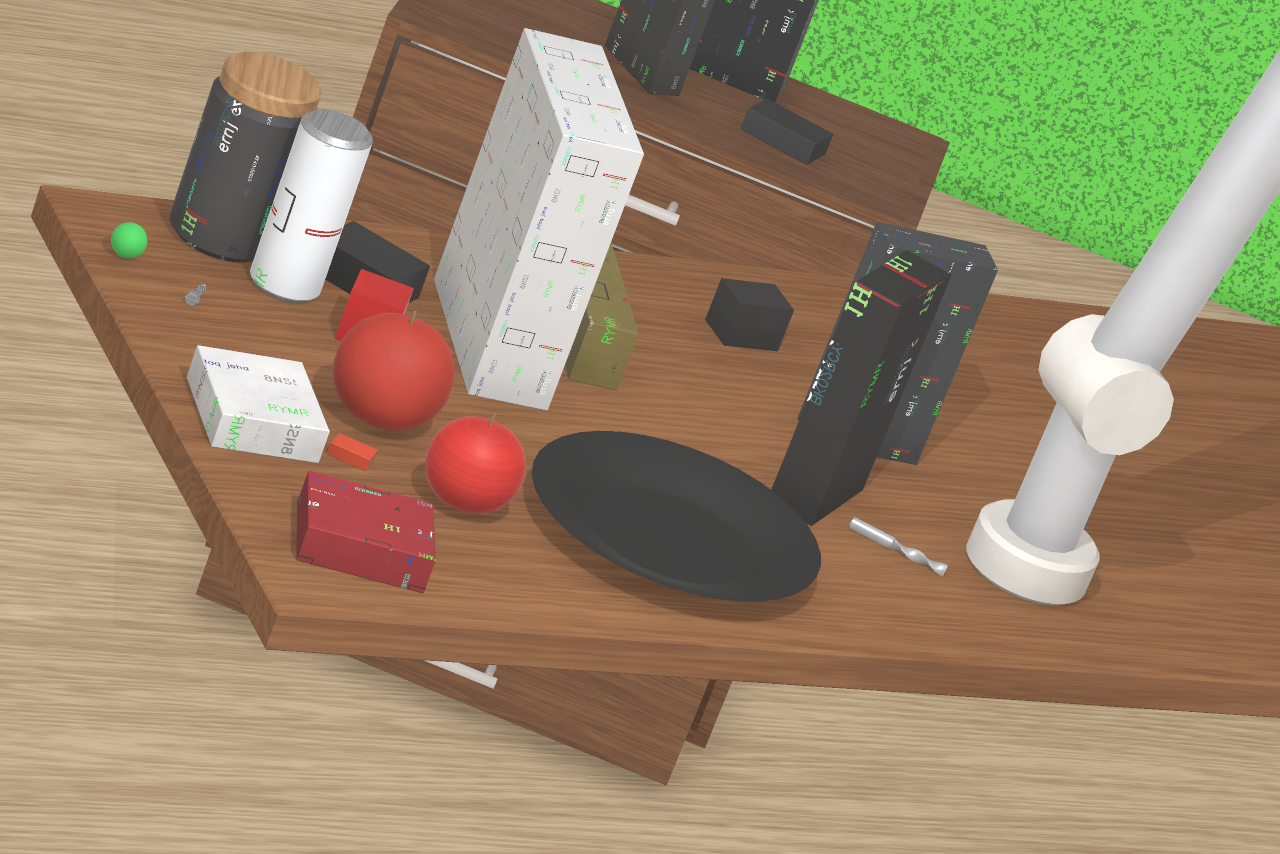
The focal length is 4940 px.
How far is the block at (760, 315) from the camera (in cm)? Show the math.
Real size ~ 6.2 cm
Endpoints: (709, 310), (790, 319)
Size in the image = sqrt((790 - 709)**2 + (319 - 310)**2) = 81 px
Depth = focal length * real size / size in the image = 4940 * 6.2 / 81 = 378.1 cm
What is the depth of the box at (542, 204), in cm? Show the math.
Real size ~ 27.2 cm
Endpoints: (474, 395), (600, 46)
Size in the image = sqrt((600 - 474)**2 + (395 - 46)**2) = 371 px
Depth = focal length * real size / size in the image = 4940 * 27.2 / 371 = 362.2 cm
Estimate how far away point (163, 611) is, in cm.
488.8
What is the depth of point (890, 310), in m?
3.43
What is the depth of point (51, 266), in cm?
544.3
